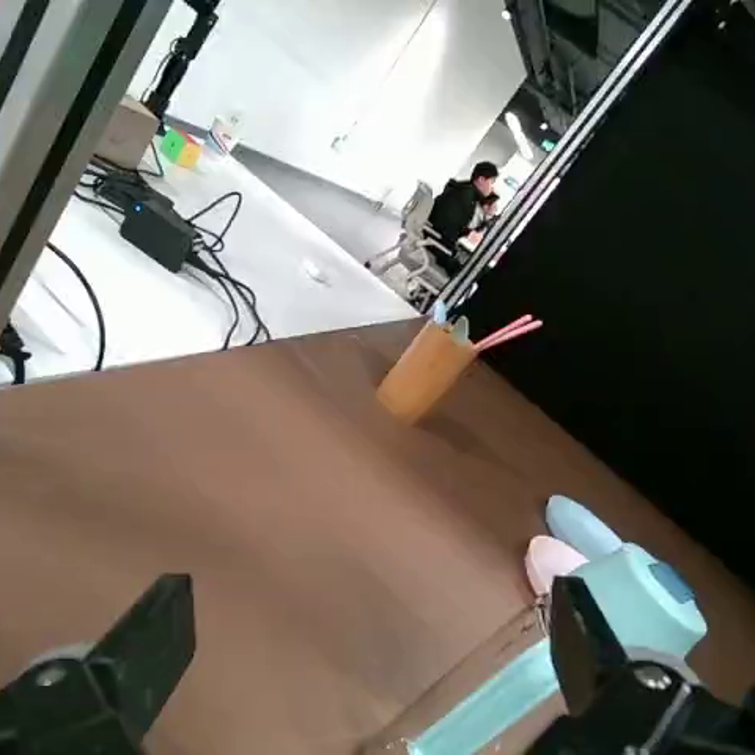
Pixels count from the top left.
> How far laterally do the gripper fingers have to travel to be aligned with the lid at (639, 590)?
Right: 11.0 cm
> What forward advance puts the fingertips level with the lid at (639, 590)?
11.6 cm
